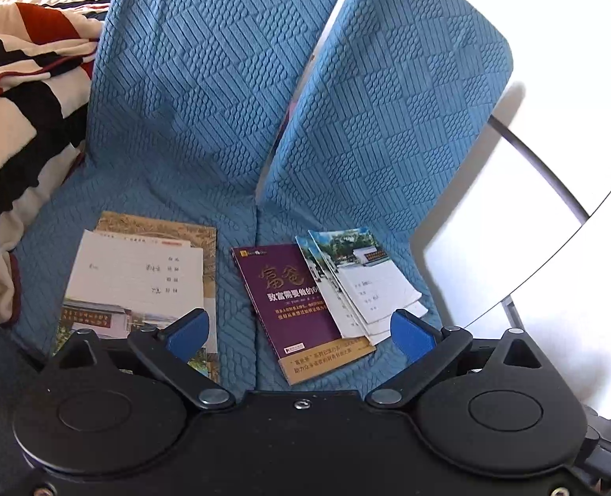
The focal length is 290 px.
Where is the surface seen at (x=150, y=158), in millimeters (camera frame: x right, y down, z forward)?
(-280, -160, 464)

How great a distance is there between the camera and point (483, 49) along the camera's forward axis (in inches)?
14.58

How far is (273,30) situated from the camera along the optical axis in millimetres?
355

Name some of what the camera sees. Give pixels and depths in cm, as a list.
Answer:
- dark rail [539, 166]: 44.2 cm
- blue-covered seat [232, 213]: 50.0 cm
- tan patterned book [161, 228]: 40.0 cm
- white notebook [138, 276]: 32.5 cm
- purple book [291, 303]: 40.8 cm

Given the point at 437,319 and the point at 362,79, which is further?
the point at 437,319

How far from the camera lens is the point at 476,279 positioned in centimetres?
57.9

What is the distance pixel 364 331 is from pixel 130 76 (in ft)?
1.819

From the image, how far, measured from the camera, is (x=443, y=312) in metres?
0.653

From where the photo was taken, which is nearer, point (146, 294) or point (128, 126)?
point (146, 294)

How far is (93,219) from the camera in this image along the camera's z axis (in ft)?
1.178

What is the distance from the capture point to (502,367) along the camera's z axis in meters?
0.063

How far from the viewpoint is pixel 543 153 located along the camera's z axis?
0.430 meters

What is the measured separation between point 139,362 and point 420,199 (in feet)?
1.928

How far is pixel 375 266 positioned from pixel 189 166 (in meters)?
0.389

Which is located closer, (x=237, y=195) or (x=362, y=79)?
(x=362, y=79)

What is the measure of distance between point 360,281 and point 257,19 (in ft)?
1.512

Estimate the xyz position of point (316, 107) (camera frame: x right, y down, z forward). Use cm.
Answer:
(1.7, -21.8, 42.1)

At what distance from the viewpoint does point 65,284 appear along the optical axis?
0.279 m
